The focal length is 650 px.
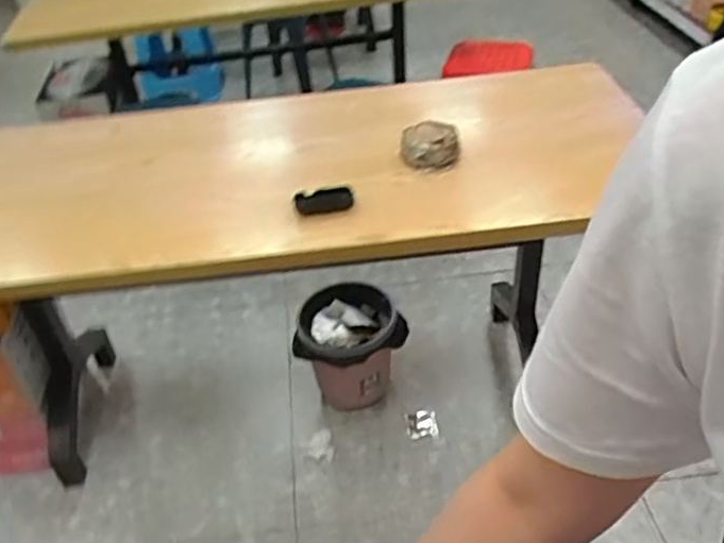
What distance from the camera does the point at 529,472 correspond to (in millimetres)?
415

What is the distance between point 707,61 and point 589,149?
3.791 feet

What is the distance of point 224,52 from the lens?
2.564m

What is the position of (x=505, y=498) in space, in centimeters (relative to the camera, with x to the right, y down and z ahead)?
(9.5, 15.1, 43.4)

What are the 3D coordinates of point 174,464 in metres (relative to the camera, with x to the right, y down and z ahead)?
(-0.465, 0.480, 1.608)

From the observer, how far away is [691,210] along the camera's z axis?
22.4cm

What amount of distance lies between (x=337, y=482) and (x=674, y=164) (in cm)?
145.3

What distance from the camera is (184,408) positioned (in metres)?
1.732

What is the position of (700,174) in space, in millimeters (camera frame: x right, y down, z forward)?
(113, -32, 221)

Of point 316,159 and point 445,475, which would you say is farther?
point 445,475

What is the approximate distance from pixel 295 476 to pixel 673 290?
1.429m

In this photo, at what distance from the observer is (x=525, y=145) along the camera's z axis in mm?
1347

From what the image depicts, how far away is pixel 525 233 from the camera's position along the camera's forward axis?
1.143 m

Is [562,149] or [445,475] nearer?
[562,149]

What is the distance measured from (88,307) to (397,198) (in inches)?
40.05

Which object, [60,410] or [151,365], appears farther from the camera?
[151,365]

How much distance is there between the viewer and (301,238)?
111.4cm

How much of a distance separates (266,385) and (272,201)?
31.05 inches

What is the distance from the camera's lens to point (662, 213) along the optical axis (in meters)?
0.234

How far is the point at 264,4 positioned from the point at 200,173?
90.2cm

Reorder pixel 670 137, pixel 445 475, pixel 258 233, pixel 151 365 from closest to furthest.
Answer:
pixel 670 137, pixel 258 233, pixel 445 475, pixel 151 365

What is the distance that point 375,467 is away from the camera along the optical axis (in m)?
1.606

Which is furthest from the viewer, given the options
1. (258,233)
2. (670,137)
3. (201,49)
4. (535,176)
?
(201,49)
